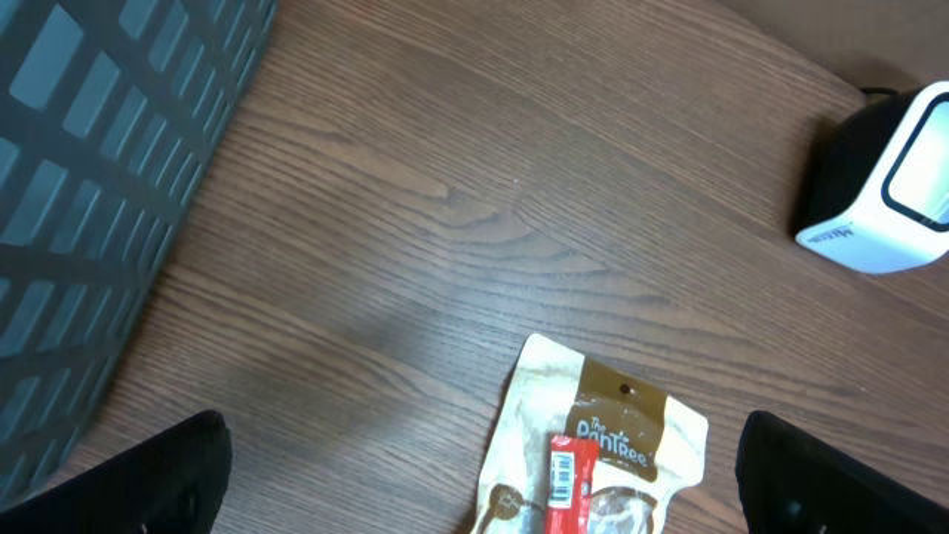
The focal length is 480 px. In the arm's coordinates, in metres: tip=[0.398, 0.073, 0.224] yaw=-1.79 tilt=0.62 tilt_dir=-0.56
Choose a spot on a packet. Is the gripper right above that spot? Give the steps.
Packet: at (571, 398)
Spot straight below the gripper: (393, 360)
Error right in the image: about 0.118 m
Error up in the image: about -0.025 m
Image right, in the arm's axes = (cos(yaw), sin(yaw)) = (cos(-1.79), sin(-1.79)) = (-0.217, -0.976)
Image up, in the arm's axes = (-sin(yaw), cos(yaw)) = (0.976, -0.217)
Move = error right * image right + error up * image up = 0.118 * (-0.217, -0.976) + (-0.025) * (0.976, -0.217) = (-0.050, -0.110) m
New position = tip + move = (0.398, 0.073) + (-0.050, -0.110) = (0.348, -0.037) m
Length of the move = sqrt((-0.050)^2 + (-0.110)^2) = 0.121 m
Lined up (within 0.02 m)? 0.121 >= 0.02, so no
